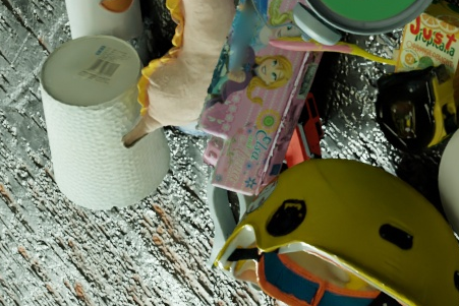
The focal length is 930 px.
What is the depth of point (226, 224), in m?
1.054
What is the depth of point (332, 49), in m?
0.843
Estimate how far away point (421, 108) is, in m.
0.778
